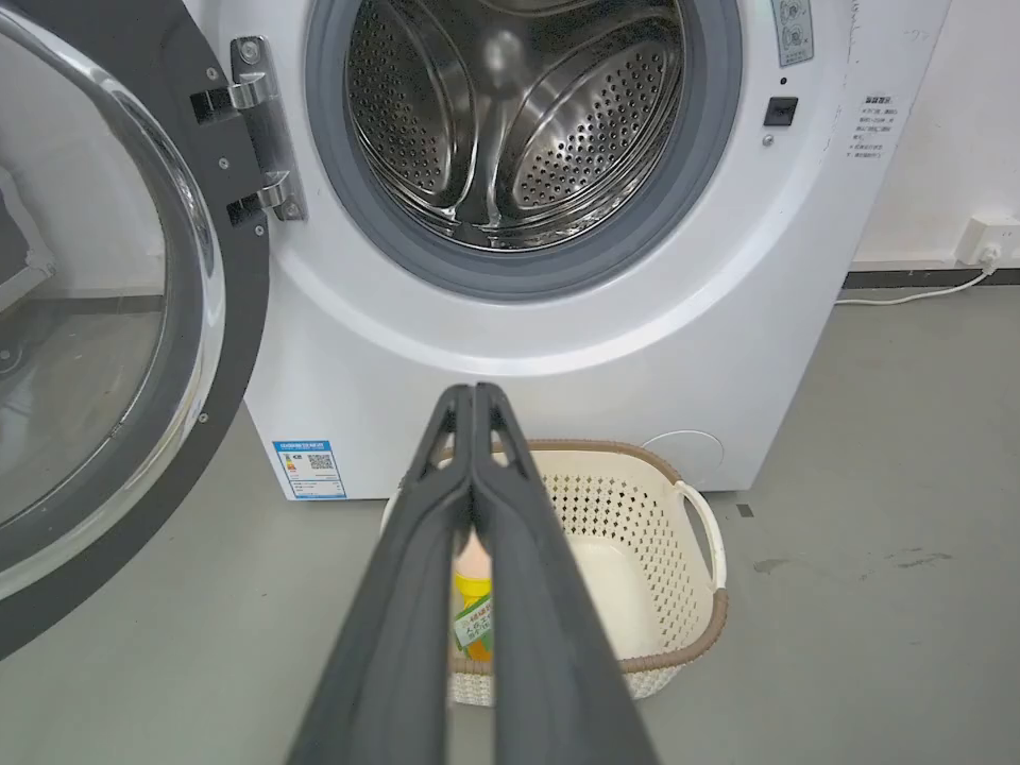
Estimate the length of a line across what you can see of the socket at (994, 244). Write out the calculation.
Physical size: about 10.6 cm
Opposite edges: (964, 229), (1012, 253)
Apparent size = sqrt((1012 - 964)^2 + (253 - 229)^2) = 54 px
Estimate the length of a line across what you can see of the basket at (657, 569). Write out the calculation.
Physical size: about 23.2 cm
Opposite edges: (604, 442), (694, 659)
Apparent size = sqrt((694 - 604)^2 + (659 - 442)^2) = 235 px
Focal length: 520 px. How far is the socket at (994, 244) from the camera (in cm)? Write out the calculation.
Distance from the camera = focal length * physical size / apparent size = 520 * 10.6 / 54 = 102.1 cm
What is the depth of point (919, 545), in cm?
62.2
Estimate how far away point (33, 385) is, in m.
0.32
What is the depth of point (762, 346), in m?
0.52
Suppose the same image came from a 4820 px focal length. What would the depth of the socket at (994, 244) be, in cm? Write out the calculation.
Distance from the camera = focal length * physical size / apparent size = 4820 * 10.6 / 54 = 946.1 cm
